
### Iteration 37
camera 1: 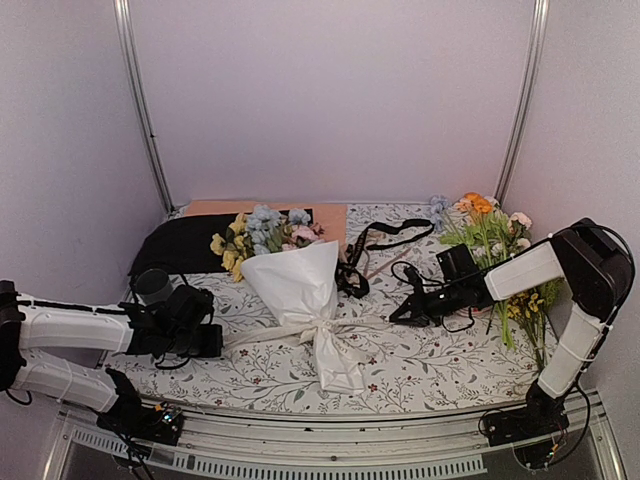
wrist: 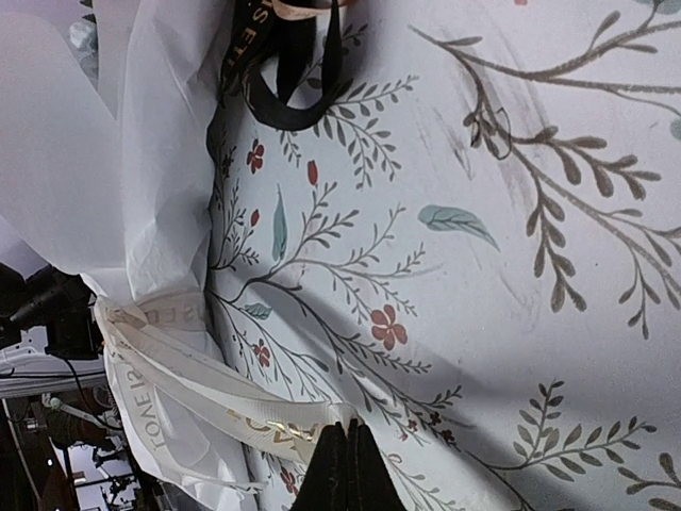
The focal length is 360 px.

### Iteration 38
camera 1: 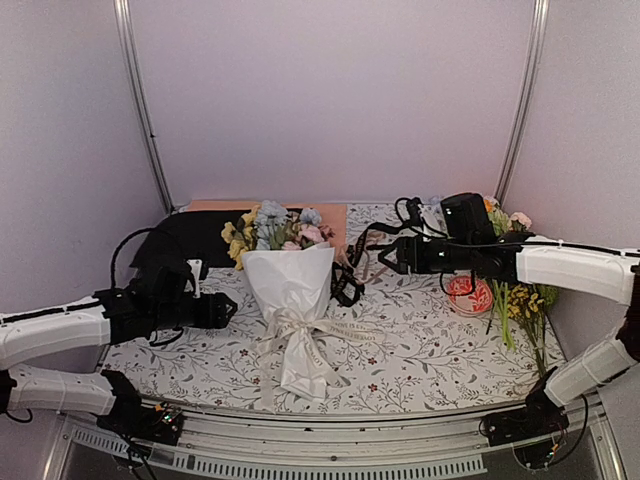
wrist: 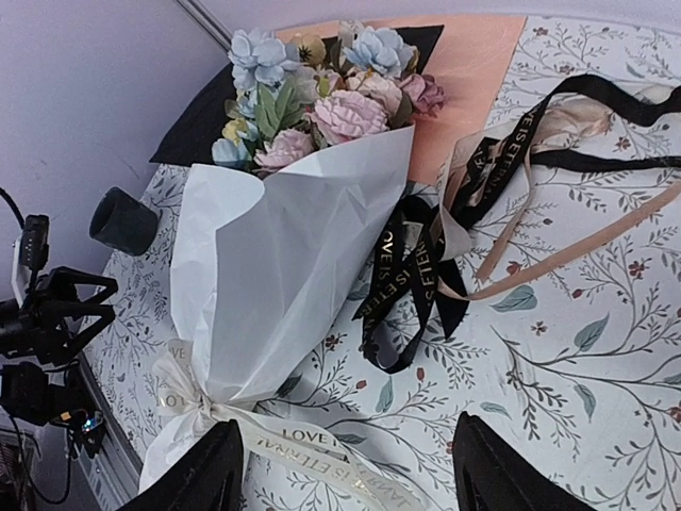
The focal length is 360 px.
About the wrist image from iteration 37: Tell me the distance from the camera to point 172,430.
Its depth is about 187 mm.

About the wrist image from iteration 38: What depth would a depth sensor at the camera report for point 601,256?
Approximately 218 mm.

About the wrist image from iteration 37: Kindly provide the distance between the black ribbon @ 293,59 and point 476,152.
Just about 95 mm.

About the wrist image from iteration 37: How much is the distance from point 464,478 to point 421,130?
That's roughly 100 mm.

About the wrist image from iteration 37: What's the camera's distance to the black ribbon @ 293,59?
Depth: 136 mm.

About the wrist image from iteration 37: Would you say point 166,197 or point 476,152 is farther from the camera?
Point 166,197 sits farther back.

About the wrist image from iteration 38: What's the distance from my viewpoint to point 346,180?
Around 268 mm.

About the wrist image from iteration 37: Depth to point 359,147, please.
The camera is 113 mm from point 359,147.

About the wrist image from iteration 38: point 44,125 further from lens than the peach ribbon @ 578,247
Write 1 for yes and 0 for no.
1

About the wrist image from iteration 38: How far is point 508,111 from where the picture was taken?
Looks like 303 mm.

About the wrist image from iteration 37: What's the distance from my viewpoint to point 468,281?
The camera is 87 mm from point 468,281.

